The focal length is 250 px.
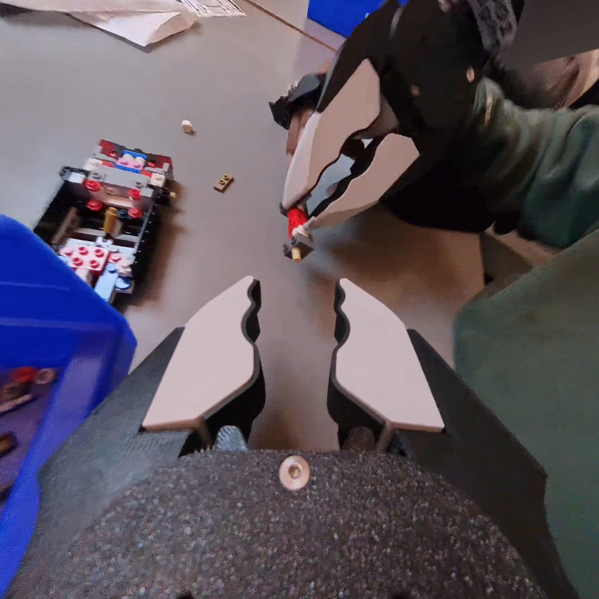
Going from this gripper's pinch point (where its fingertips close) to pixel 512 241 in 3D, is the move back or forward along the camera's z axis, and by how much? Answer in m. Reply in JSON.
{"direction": "forward", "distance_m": 0.247}

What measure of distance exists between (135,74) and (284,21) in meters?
0.382

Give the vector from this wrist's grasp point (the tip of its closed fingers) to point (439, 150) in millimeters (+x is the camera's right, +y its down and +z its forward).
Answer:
(100, -96, 34)

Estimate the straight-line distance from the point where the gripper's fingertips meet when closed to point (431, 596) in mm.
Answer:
121

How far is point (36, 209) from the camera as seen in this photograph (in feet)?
0.556

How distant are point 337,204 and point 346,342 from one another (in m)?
0.114

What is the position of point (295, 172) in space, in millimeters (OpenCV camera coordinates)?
(-3, -81, 160)

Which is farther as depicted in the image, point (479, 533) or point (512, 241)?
point (512, 241)

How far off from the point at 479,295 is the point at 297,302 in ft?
0.676

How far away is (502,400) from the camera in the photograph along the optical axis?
0.174 meters

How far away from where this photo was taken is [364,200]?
17.4 cm

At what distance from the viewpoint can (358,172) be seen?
6.86 inches

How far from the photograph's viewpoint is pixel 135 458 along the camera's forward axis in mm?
54

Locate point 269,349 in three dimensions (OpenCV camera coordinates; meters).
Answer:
(-0.021, 0.035, 0.174)

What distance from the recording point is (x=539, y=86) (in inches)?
18.18

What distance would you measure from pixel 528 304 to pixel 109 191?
1.064ft

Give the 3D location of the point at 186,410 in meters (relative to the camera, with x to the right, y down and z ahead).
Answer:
(-0.029, 0.028, 0.064)

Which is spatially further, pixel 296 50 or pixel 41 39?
pixel 296 50

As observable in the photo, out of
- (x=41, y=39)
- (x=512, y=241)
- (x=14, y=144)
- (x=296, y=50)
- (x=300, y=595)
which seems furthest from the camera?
(x=296, y=50)

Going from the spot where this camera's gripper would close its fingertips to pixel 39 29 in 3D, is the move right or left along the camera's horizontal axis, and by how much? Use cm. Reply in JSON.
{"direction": "left", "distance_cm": 26.3}

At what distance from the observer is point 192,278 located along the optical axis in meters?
0.181

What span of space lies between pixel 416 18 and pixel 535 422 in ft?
0.812

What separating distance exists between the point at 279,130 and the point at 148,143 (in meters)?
0.149

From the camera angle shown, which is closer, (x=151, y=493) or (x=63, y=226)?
(x=151, y=493)

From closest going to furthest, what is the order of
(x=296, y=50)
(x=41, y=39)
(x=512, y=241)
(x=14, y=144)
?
(x=14, y=144) → (x=41, y=39) → (x=512, y=241) → (x=296, y=50)

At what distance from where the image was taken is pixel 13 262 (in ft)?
0.237

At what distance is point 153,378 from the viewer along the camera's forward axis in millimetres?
72
